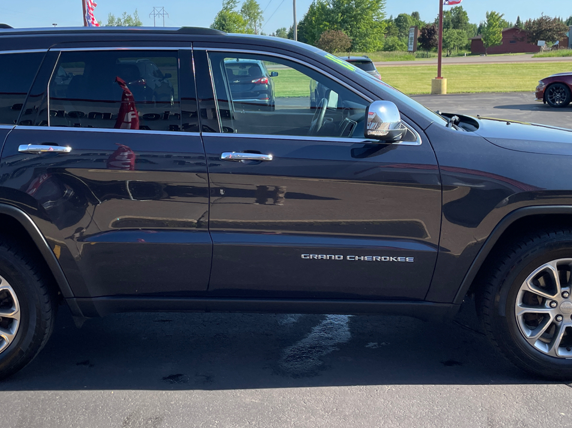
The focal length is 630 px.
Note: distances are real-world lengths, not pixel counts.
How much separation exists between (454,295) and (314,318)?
126 centimetres

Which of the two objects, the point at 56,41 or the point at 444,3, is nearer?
the point at 56,41

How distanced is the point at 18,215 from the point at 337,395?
6.31ft

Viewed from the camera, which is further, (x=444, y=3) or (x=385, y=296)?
(x=444, y=3)

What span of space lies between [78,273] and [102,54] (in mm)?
1195

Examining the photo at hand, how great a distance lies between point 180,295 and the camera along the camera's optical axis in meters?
3.40

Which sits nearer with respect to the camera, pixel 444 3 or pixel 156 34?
pixel 156 34

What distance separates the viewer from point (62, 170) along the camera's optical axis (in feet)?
10.4

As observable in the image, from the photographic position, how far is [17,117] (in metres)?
3.27

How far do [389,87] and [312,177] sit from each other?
2.51ft

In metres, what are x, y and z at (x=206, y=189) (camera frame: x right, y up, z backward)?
(-0.41, 0.13, -3.20)

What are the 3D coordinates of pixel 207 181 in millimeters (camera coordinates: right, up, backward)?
(-400, 168, -3193)

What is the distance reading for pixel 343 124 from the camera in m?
3.35

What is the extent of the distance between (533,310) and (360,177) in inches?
46.9

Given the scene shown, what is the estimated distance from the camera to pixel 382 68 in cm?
4794

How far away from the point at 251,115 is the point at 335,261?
0.88 metres

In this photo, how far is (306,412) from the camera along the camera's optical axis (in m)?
3.24

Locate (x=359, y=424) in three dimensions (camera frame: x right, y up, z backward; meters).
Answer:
(0.35, -1.01, -3.15)

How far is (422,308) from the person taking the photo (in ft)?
11.3

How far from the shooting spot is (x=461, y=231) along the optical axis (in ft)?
10.9

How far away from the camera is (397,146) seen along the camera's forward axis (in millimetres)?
3265
